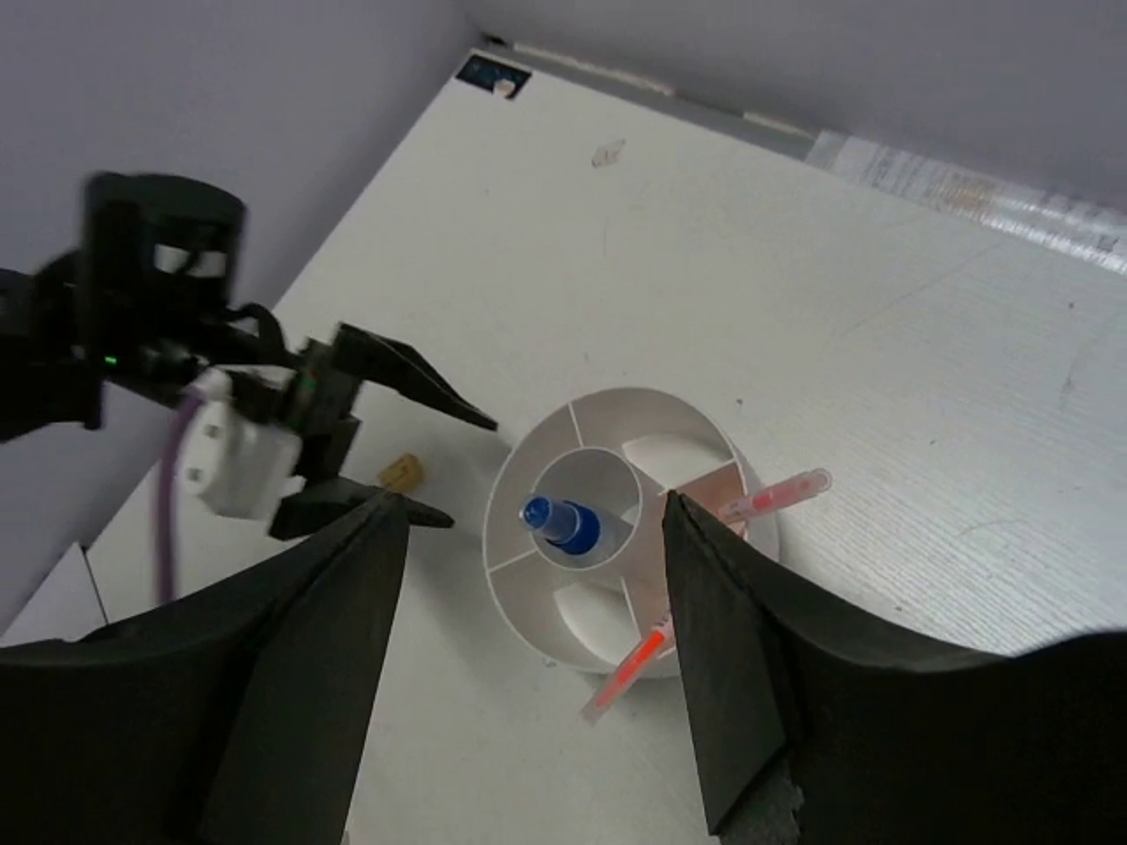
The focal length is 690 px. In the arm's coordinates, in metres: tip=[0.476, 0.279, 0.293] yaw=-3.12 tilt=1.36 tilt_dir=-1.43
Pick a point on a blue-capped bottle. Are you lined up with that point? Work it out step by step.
Blue-capped bottle: at (585, 532)
Where the gripper would land if lowered straight down: (798, 662)
Offset right in the picture ≈ -0.064 m
Offset up in the picture ≈ 0.045 m
Picture right, in the arm's axes = (cos(yaw), sin(yaw)) = (cos(-3.12), sin(-3.12)) = (-1.000, -0.022)
Picture up, in the arm's axes = (-sin(yaw), cos(yaw)) = (0.022, -1.000)
Move = offset right * picture right + offset up * picture up = -0.064 * (-1.000, -0.022) + 0.045 * (0.022, -1.000) = (0.065, -0.044) m
Goal = tip + move = (0.476, 0.279) + (0.065, -0.044) = (0.541, 0.235) m
Length of the move = sqrt(0.065^2 + (-0.044)^2) = 0.078 m
Lined up (within 0.02 m)? 0.078 >= 0.02, so no
